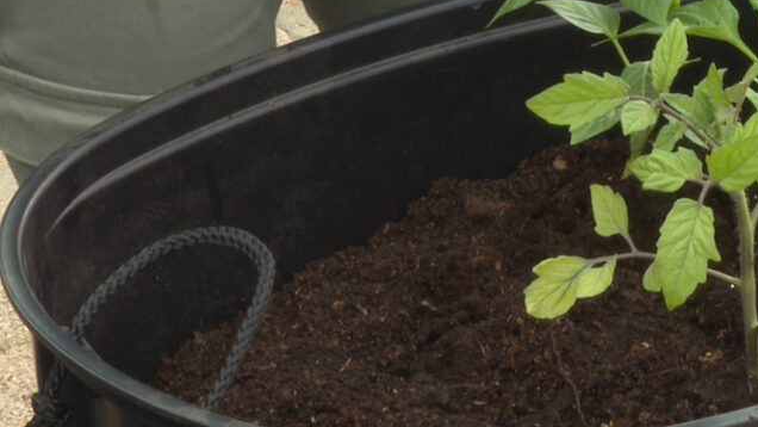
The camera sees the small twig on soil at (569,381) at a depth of 98.4cm.
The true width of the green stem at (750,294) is 0.7cm.
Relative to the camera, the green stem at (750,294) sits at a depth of 94.1cm.
